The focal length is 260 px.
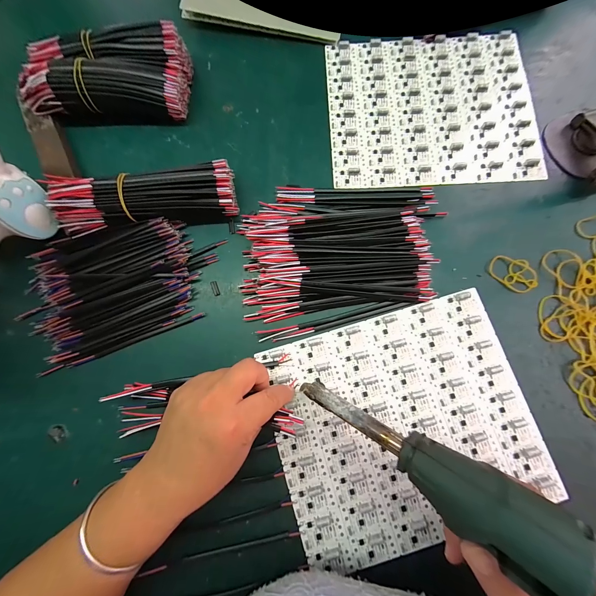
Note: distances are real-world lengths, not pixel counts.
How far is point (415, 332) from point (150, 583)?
1.089 ft

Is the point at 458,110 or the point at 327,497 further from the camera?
the point at 458,110

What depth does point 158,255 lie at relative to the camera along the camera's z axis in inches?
10.65

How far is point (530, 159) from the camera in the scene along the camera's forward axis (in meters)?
0.286

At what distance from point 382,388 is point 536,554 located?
0.142m

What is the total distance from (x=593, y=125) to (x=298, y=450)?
45.9cm

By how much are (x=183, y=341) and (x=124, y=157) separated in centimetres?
23.2

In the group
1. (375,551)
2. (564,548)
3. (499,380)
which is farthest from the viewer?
(499,380)

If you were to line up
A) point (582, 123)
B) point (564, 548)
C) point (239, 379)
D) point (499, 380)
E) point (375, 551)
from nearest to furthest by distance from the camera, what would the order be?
point (564, 548) < point (239, 379) < point (375, 551) < point (499, 380) < point (582, 123)

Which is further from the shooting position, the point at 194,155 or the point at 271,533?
the point at 194,155

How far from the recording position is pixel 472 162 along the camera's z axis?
291mm

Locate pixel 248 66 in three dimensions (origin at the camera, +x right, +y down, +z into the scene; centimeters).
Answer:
(-6.2, -29.1, 32.4)

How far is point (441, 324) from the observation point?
0.867ft

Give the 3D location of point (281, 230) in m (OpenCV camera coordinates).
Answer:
(-0.017, -0.069, 0.264)

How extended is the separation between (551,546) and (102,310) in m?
0.357

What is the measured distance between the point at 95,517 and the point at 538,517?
271 mm

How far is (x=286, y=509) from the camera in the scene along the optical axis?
9.27 inches

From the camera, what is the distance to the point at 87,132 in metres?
0.305

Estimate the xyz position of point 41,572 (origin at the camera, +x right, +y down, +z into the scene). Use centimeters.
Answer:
(-18.4, 19.7, 18.5)

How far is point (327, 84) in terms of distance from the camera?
314 millimetres

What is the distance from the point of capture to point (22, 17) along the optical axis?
348 mm

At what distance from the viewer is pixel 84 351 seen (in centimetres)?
26.1

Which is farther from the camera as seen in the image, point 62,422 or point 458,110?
point 458,110
